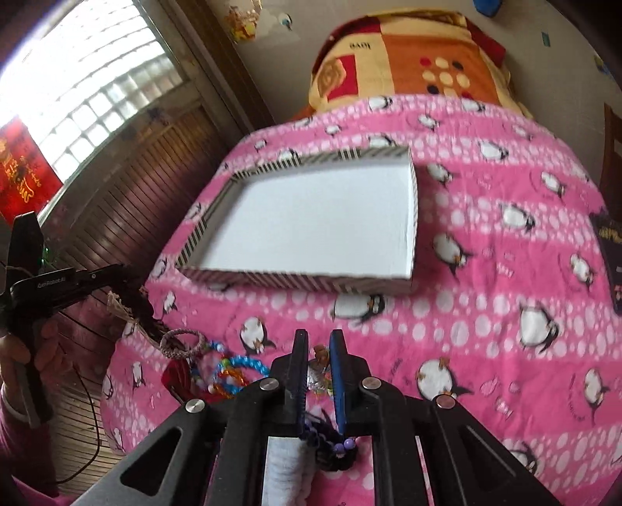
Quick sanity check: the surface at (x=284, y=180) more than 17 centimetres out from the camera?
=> yes
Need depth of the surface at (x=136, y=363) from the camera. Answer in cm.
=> approximately 29.5 centimetres
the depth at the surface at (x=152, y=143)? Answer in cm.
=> approximately 45.3 centimetres
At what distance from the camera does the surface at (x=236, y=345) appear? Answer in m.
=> approximately 0.255 metres
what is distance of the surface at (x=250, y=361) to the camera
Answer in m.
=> approximately 0.231 metres
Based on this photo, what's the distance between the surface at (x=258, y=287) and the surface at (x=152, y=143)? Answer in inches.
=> approximately 21.1 inches
